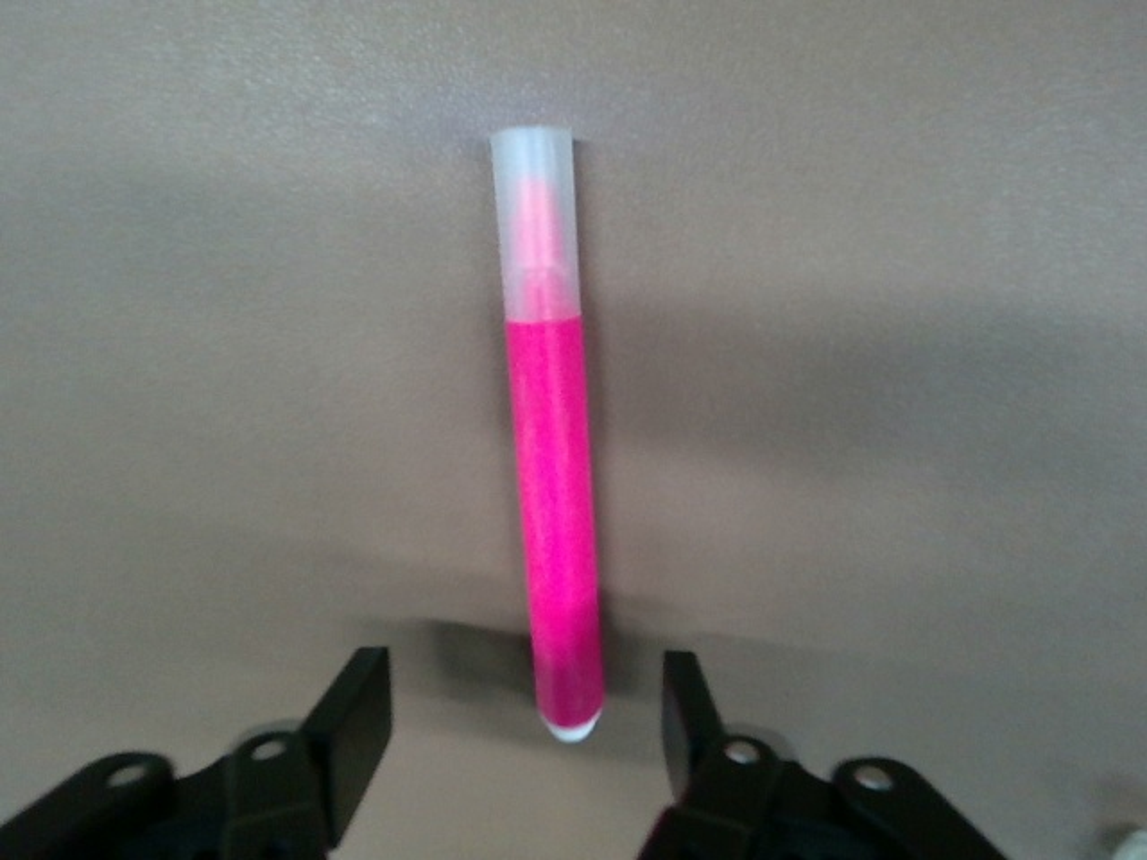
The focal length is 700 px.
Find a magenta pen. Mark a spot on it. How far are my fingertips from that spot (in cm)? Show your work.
Where the fingertips would meet: at (532, 685), depth ≈ 16.4 cm
Magenta pen: at (531, 156), depth ≈ 12.2 cm
Ahead = object depth − fingertip depth = 12.2 − 16.4 = -4.2 cm
Right of the fingertips ≈ 0.3 cm
Down from the fingertips ≈ -10.9 cm
Straight-line distance = √(ahead² + right² + down²) = √((-4.2)² + 0.3² + (-10.9)²) = 11.7 cm
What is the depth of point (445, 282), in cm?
14.2
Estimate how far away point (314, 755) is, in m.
0.12
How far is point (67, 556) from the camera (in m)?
0.17
